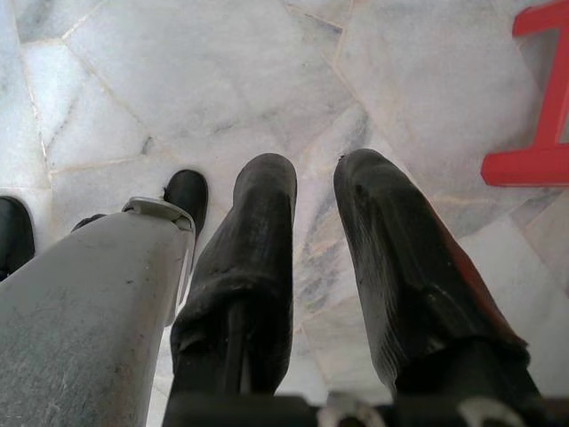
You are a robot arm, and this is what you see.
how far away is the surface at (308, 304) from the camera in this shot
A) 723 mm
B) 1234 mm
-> A) 723 mm
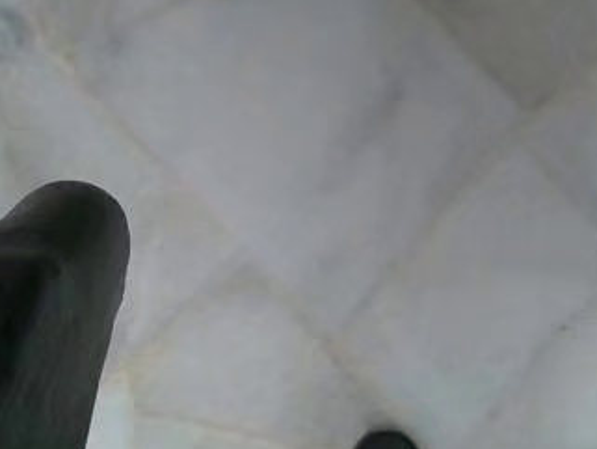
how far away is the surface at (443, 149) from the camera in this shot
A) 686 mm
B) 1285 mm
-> A) 686 mm
